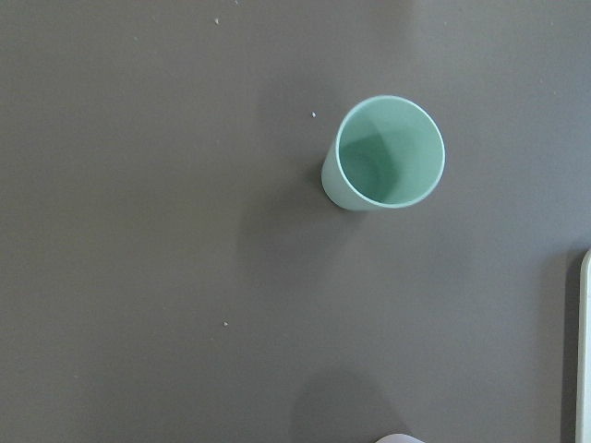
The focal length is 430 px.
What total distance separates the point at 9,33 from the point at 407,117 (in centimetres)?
31.2

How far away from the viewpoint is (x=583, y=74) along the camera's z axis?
0.423 meters

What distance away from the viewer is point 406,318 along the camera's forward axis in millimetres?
360

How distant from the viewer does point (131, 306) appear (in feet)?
1.061

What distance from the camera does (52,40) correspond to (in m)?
0.338

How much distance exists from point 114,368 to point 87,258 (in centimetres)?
8.4

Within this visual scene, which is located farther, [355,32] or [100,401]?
[355,32]

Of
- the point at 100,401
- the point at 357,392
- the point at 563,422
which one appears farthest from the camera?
the point at 563,422

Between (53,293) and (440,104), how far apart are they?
1.172ft

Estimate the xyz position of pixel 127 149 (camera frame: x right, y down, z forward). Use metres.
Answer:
(-0.132, -0.059, 0.337)

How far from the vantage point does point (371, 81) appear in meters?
0.381

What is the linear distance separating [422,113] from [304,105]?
0.111m

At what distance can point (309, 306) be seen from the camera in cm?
34.7

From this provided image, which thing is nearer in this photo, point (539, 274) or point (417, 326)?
point (417, 326)

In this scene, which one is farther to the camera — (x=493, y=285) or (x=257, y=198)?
(x=493, y=285)

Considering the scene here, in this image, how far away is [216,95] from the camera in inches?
13.98

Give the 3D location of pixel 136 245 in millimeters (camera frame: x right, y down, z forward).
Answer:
(-122, 17, 330)

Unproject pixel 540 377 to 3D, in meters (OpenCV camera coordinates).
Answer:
(0.214, 0.134, 0.374)

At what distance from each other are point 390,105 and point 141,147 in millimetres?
193

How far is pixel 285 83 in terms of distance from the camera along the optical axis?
367 mm

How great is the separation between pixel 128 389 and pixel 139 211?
0.434 ft

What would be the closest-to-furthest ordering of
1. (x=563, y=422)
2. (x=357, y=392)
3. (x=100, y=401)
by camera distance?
(x=100, y=401)
(x=357, y=392)
(x=563, y=422)

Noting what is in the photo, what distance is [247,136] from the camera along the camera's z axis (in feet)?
1.166
